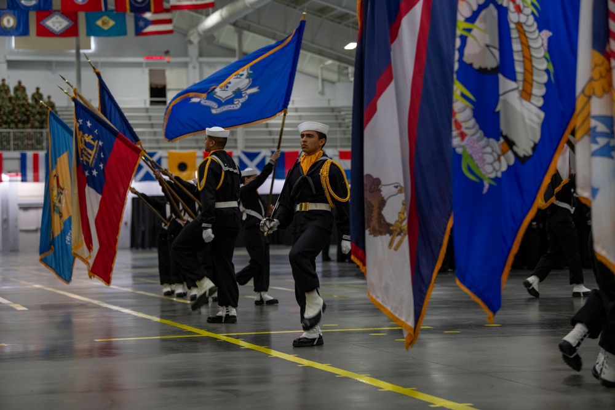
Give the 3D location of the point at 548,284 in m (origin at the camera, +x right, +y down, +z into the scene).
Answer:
(3.62, 1.19, 13.78)

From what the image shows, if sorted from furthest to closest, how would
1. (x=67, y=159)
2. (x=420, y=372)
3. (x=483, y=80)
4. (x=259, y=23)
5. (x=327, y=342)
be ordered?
1. (x=259, y=23)
2. (x=67, y=159)
3. (x=327, y=342)
4. (x=420, y=372)
5. (x=483, y=80)

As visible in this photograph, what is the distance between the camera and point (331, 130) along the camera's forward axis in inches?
1524

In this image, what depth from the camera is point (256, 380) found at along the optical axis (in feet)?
18.9

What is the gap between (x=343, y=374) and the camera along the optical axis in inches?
232

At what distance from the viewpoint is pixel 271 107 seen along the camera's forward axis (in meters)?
11.0

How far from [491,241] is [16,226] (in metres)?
35.0

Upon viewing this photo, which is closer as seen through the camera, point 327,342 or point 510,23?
point 510,23

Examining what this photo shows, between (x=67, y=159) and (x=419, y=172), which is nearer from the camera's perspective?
(x=419, y=172)

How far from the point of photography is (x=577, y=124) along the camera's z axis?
181 inches

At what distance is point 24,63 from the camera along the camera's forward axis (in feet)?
137

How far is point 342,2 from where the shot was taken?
2981 centimetres

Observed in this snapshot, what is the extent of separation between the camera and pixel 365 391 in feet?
17.4

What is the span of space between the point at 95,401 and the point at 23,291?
9989 mm

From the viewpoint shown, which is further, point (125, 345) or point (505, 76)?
point (125, 345)

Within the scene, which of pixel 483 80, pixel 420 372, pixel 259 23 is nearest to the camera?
pixel 483 80

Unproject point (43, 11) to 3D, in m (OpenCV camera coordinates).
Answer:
(-8.10, -5.94, 28.19)

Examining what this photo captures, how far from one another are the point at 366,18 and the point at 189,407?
243 cm

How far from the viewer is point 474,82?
470 cm

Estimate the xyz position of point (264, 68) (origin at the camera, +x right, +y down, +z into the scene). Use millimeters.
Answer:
(-514, -1642, 11055)

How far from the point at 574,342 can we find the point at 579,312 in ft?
0.61

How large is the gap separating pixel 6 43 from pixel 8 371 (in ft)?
124

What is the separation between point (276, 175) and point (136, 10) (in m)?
8.55
